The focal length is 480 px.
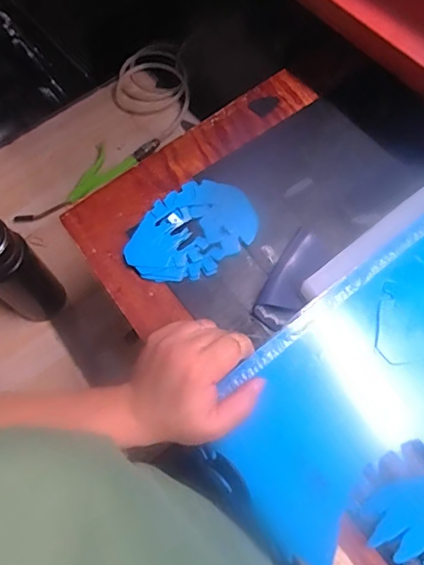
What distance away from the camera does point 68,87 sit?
4.048 ft

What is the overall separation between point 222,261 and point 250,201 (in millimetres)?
73

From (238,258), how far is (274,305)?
6.1cm

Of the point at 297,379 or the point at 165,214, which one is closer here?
the point at 297,379

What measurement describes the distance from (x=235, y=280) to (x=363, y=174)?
0.185m

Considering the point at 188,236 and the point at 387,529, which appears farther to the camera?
the point at 188,236

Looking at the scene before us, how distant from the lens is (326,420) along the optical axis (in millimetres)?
399

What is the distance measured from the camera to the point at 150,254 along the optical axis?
47.8 centimetres

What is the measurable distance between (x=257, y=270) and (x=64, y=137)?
563 mm

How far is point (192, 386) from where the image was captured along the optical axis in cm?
37.4

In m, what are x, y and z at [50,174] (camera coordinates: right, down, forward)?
(-0.290, -0.194, 0.834)

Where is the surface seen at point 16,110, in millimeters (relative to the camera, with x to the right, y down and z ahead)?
(-436, -384, 1019)

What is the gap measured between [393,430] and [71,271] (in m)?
0.550

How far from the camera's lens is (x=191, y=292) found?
475 mm

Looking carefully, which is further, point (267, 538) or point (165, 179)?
point (165, 179)

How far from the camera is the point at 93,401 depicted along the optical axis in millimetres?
407

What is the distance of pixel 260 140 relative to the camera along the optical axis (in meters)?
0.534

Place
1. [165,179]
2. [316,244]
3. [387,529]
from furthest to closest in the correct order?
[165,179] > [316,244] > [387,529]

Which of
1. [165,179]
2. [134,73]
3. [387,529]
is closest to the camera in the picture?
[387,529]

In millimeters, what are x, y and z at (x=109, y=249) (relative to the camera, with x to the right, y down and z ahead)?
(-107, -35, 494)

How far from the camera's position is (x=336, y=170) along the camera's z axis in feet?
1.693

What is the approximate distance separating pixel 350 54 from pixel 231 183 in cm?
24.8

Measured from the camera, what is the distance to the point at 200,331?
40.7 cm
